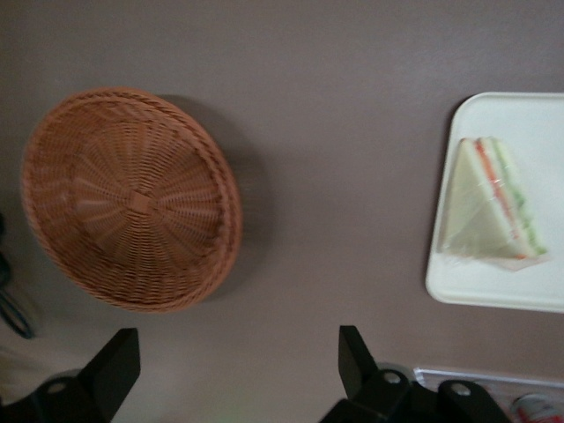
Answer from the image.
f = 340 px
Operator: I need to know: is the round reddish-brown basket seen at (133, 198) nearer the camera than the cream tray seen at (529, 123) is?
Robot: No
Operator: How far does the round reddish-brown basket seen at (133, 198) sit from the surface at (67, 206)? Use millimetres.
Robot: That's roughly 99 millimetres.
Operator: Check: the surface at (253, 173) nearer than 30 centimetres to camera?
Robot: No
